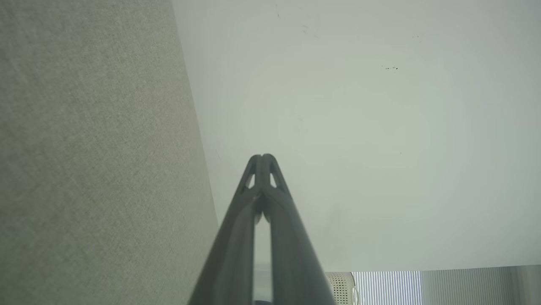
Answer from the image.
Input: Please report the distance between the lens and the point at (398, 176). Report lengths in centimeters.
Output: About 62.9 centimeters.
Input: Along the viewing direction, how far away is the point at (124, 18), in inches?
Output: Maybe 7.5 inches.
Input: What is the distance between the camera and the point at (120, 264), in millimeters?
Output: Roughly 189 millimeters from the viewpoint.
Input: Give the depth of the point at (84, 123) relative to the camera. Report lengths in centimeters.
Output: Maybe 15.2 centimeters.
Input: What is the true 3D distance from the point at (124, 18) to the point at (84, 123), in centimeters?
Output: Roughly 11.2 centimeters.
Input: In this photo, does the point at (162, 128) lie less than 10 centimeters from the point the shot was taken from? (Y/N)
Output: N
